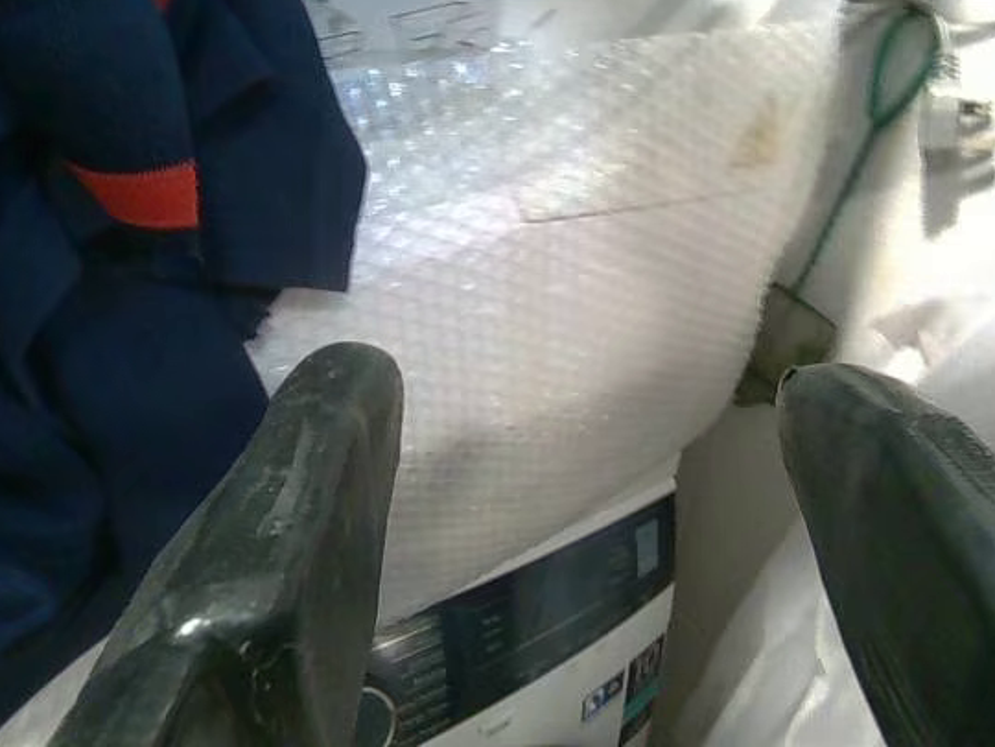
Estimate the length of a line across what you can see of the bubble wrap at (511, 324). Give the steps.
Physical size ≈ 28.6 cm
Edge pixels: (423, 606), (600, 45)
Apparent size = √((600 − 423)² + (606 − 45)²) = 588 px
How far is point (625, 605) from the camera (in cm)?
54.0
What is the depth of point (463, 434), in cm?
33.2
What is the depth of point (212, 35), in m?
0.20
